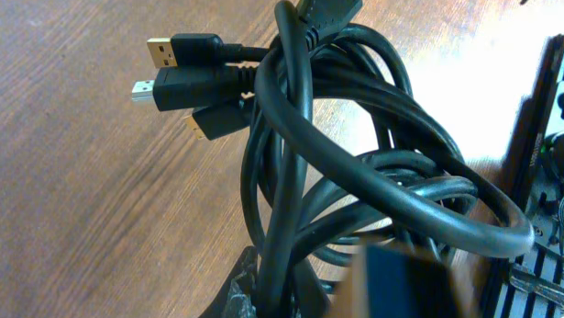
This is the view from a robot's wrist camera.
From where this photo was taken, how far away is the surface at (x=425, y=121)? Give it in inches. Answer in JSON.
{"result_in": 4.3}
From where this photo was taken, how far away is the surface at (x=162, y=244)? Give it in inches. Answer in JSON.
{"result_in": 10.7}
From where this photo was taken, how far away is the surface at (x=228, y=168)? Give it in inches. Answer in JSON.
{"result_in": 11.7}
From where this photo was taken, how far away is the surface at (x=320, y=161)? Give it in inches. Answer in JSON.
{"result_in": 2.7}
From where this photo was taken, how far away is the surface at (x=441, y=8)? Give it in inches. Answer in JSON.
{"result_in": 15.5}
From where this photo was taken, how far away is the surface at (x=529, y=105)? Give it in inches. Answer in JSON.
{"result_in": 14.5}
